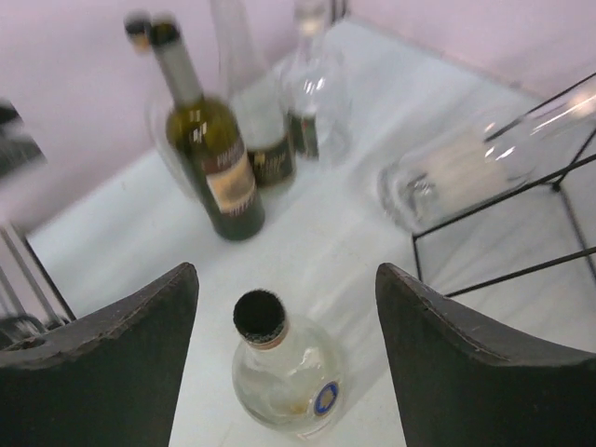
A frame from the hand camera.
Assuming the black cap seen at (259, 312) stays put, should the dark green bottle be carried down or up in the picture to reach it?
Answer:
Down.
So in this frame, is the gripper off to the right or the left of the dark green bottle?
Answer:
Right.
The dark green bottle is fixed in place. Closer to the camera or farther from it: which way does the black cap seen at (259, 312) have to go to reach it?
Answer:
Farther.
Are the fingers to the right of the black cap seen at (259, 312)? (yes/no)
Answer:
Yes.
